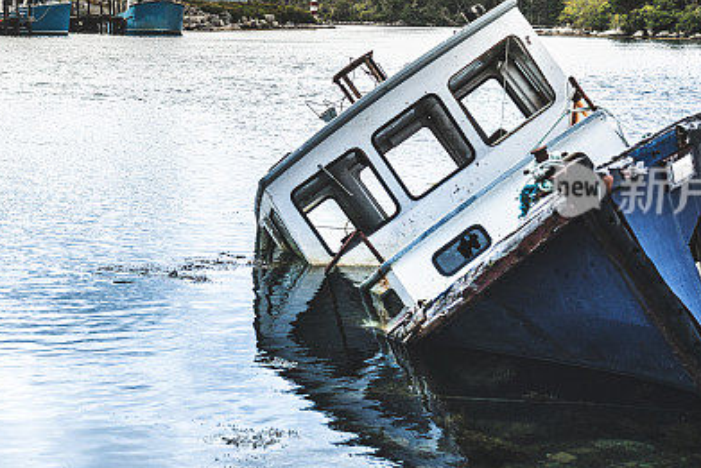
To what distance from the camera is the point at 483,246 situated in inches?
774

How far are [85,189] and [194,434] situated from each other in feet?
80.8

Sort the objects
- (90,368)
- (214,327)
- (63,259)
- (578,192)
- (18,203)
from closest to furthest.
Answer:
1. (578,192)
2. (90,368)
3. (214,327)
4. (63,259)
5. (18,203)

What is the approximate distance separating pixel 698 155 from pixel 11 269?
15.7 meters

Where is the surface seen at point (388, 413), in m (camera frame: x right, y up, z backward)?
(0.55, -2.74, -16.94)

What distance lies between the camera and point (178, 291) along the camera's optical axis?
79.8 feet

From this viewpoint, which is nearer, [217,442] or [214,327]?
[217,442]

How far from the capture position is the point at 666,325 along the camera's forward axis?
53.3 ft

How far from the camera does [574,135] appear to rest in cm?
2050

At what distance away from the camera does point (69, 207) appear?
3477 cm

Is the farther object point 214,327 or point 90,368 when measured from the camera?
point 214,327

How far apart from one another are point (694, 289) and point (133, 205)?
22683 mm

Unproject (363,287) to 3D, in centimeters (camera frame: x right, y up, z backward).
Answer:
(21, -95, -1957)

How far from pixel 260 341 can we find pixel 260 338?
0.27m

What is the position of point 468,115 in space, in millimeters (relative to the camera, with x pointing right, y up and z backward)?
(2305, 2334, -21718)

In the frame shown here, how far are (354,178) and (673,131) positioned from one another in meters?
7.83

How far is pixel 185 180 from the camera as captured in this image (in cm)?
4117

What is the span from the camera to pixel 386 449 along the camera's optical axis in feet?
50.6

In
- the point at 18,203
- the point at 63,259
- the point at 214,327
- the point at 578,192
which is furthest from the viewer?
the point at 18,203

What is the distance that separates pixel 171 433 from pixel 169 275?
10753 millimetres

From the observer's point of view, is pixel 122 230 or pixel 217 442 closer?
pixel 217 442

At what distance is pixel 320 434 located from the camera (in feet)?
52.1

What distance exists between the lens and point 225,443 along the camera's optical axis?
15.3 metres
